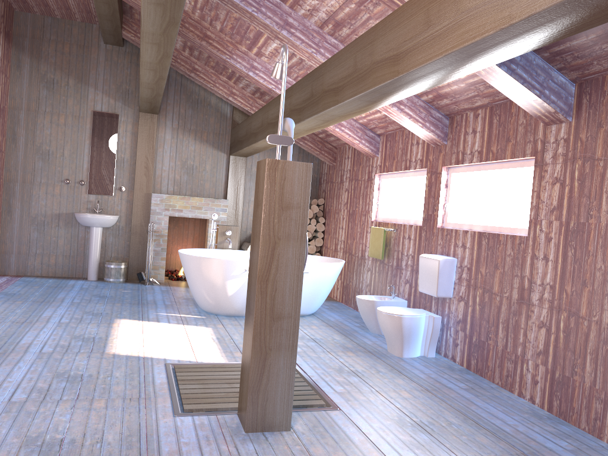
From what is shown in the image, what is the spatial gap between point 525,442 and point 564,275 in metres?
1.13

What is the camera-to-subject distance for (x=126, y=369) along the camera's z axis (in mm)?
3729

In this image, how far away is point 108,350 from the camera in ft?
13.6

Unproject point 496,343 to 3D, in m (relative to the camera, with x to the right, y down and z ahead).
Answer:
(1.50, 0.90, 4.10)

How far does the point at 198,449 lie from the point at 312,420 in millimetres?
741

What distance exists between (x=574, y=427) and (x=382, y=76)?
248cm

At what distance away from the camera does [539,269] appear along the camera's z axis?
3.71m

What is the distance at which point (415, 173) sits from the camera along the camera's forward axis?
5.66 metres

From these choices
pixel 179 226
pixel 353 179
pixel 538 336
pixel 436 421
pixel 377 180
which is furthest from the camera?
pixel 179 226

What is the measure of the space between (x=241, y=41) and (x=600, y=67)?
373 cm

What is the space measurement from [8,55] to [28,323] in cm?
417

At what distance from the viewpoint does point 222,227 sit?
6.71 metres

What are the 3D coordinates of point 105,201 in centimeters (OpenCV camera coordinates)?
(-289, -38, 767)

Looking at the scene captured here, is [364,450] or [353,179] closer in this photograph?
[364,450]

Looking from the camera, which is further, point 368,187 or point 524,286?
point 368,187

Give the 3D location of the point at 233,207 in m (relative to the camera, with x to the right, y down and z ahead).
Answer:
(-1.10, -0.32, 8.14)

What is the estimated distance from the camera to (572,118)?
11.5 ft

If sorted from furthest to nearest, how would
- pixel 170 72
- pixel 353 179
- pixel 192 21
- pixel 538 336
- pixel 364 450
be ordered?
pixel 170 72, pixel 353 179, pixel 192 21, pixel 538 336, pixel 364 450

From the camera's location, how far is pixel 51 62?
7361 millimetres

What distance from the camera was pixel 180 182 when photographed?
7.97m

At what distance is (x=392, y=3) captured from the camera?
3261 mm

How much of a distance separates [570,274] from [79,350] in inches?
142

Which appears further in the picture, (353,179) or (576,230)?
(353,179)
